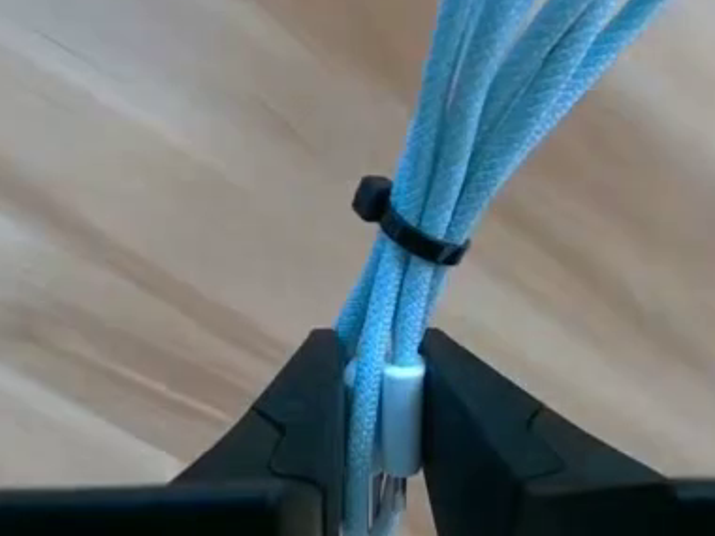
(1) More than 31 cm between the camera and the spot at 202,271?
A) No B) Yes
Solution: A)
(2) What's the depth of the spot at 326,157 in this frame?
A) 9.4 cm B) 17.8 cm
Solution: B)
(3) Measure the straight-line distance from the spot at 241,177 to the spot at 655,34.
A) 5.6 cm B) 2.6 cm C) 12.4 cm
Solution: C)
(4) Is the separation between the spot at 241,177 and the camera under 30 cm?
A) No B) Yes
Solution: B)
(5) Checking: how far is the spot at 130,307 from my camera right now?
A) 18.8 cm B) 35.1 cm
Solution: A)
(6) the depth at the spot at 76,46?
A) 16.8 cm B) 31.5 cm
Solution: A)
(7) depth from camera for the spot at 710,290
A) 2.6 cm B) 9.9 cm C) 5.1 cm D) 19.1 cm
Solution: D)
